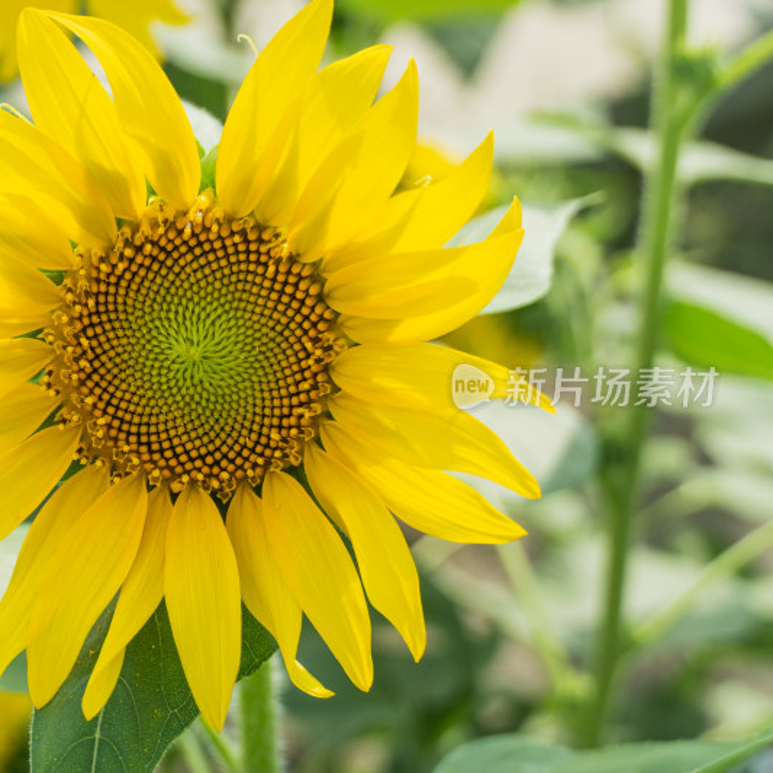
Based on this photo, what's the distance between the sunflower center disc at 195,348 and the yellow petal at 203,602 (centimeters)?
about 7.0 cm
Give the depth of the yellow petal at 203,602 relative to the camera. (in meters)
about 0.448 m
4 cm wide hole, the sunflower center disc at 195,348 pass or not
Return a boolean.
false
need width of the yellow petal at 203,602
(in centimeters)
about 1.8 cm
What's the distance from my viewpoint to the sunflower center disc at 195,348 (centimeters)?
about 47.0 cm
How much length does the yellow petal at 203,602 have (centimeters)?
about 6.4 cm
